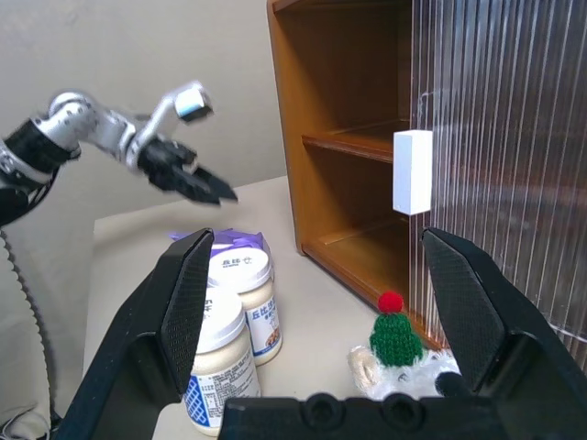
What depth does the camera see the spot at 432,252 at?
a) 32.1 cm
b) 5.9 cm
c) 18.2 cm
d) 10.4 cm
d) 10.4 cm
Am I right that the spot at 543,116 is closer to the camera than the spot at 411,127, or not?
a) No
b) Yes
b) Yes
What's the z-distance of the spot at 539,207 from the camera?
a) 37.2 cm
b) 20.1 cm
b) 20.1 cm
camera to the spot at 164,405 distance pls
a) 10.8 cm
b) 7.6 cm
b) 7.6 cm
